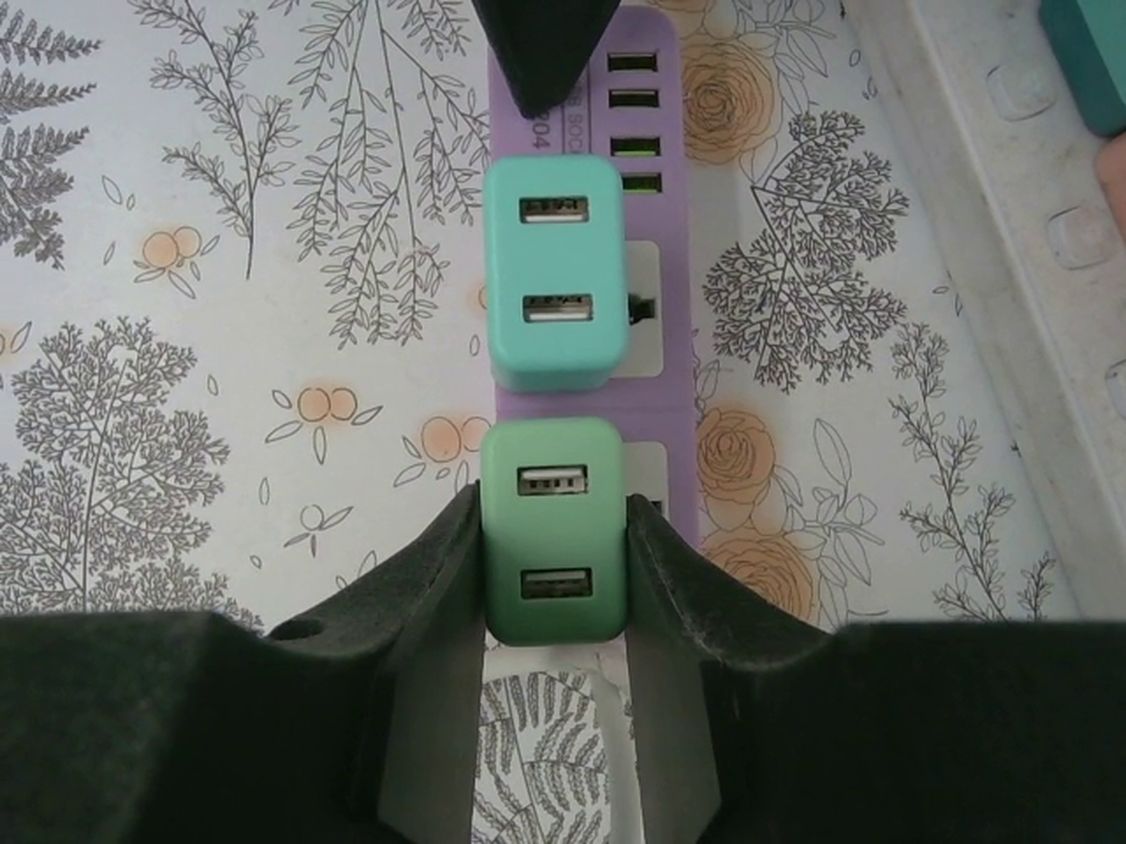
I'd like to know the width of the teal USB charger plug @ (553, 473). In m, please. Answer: 0.024
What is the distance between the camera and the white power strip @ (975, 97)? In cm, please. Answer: 17.9
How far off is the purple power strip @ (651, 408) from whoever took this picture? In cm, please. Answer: 16.9
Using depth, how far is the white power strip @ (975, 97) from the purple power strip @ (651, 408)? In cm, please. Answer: 11.9
